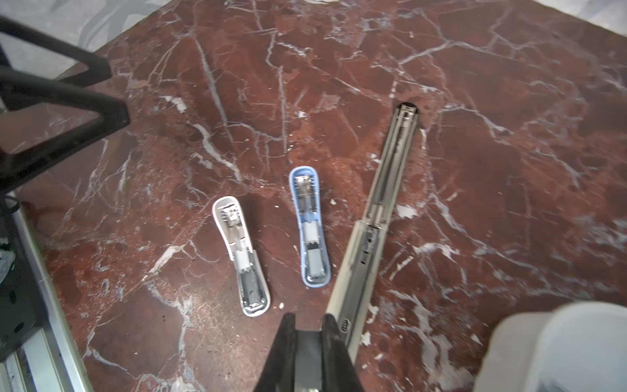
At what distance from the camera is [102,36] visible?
1.417 feet

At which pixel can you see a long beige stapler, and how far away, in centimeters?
(373, 224), 20.8 centimeters

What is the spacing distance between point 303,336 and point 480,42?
0.414 m

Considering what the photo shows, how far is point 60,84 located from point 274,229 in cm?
18.4

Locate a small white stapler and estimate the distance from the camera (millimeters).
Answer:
(241,258), 222 millimeters

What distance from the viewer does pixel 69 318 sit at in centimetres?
23.6

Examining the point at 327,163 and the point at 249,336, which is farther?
the point at 327,163

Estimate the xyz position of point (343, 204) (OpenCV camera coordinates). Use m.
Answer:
(0.042, 0.007, 0.246)

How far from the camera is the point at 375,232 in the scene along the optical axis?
20.5 centimetres

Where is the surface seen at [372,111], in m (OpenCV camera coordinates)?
(0.086, -0.103, 0.285)

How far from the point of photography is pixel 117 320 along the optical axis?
9.04 inches

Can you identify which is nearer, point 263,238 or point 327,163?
point 263,238

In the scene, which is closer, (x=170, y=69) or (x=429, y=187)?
(x=429, y=187)

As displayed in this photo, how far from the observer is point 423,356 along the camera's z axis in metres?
0.193

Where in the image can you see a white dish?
(559,346)

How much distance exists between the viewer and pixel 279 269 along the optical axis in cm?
23.0

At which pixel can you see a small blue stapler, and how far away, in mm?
(310,230), 224 mm

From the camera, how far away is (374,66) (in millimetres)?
311

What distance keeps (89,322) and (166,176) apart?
0.540ft

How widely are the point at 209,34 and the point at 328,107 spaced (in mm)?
251

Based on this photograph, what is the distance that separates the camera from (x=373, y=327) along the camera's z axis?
203 mm
